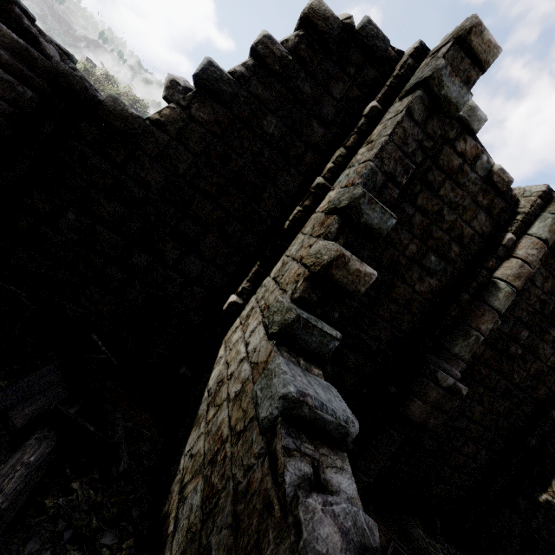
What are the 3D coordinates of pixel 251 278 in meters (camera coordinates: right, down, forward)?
(-0.49, 0.02, 5.14)

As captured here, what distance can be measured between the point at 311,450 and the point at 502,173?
23.3 ft

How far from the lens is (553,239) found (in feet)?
20.3

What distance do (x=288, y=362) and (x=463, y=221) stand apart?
18.7 ft

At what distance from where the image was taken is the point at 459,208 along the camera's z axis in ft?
20.1

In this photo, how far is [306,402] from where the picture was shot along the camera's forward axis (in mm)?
2328

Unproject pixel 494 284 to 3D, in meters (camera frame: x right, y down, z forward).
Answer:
(4.85, 0.16, 6.20)

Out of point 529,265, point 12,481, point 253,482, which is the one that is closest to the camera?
point 253,482

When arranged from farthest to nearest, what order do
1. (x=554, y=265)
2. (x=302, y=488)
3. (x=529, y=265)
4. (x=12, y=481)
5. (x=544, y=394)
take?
(x=544, y=394), (x=554, y=265), (x=529, y=265), (x=12, y=481), (x=302, y=488)

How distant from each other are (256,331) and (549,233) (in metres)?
6.87

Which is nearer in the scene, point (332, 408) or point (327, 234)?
point (332, 408)

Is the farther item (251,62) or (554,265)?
(554,265)

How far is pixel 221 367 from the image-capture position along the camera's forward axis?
4305 millimetres

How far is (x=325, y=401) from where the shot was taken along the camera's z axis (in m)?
2.50

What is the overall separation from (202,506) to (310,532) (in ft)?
4.82

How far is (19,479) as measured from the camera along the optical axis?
2.34 m

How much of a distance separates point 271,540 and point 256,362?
5.83ft

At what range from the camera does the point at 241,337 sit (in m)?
4.33

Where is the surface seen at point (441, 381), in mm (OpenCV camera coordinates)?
(3511, 2233, 5930)

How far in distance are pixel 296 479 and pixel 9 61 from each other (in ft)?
18.4

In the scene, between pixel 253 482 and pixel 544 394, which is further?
pixel 544 394

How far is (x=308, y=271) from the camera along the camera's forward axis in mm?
3686

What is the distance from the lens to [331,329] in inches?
138
